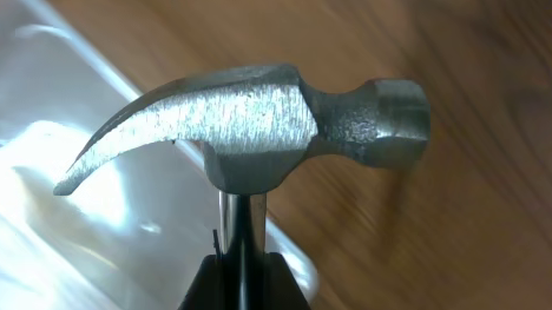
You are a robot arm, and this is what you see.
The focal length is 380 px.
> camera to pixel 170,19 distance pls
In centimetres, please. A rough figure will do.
Roughly 32 centimetres.
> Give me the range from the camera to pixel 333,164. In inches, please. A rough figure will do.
Looks like 14 inches.
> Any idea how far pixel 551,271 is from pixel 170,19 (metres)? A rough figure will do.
approx 0.43 metres
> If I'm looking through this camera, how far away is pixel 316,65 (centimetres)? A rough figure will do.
I'd estimate 34 centimetres.
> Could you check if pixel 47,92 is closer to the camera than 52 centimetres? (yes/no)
yes
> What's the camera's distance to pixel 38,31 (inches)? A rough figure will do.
Somewhere near 12 inches.
